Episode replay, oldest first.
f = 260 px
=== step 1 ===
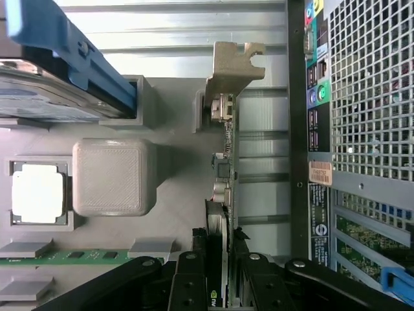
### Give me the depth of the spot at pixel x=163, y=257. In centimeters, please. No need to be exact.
21

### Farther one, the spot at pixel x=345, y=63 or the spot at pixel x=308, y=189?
spot at pixel x=308, y=189

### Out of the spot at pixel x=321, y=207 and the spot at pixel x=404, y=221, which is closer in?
spot at pixel x=404, y=221

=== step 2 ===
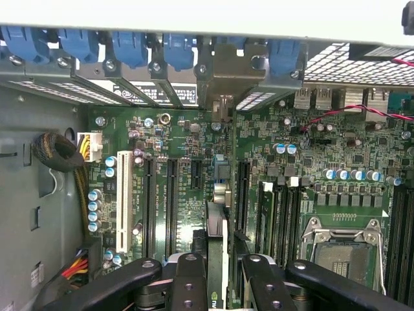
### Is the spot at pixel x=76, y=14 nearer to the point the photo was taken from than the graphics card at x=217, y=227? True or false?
true

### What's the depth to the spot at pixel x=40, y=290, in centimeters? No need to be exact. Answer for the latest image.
17

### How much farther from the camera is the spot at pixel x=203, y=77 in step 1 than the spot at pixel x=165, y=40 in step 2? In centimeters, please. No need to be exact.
14

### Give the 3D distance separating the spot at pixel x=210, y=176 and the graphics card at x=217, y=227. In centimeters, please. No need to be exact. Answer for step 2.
9

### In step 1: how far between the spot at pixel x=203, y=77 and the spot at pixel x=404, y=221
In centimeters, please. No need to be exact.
18

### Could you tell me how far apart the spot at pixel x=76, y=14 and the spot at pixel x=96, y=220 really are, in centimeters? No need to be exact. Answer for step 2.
19

